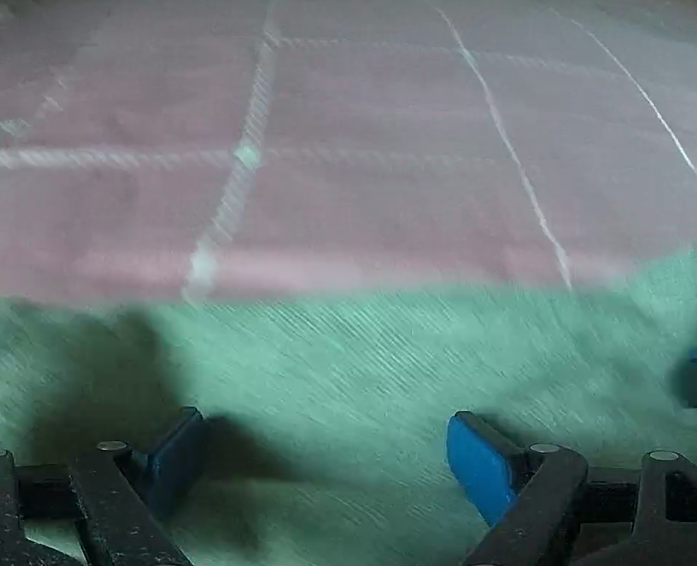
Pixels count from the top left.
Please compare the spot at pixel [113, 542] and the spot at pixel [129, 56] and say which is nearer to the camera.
spot at pixel [113, 542]

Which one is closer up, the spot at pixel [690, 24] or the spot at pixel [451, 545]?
spot at pixel [451, 545]

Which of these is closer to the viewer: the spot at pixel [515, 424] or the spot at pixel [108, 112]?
spot at pixel [515, 424]

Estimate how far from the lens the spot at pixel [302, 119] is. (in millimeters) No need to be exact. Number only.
289

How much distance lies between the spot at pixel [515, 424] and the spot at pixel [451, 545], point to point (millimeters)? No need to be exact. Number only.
41

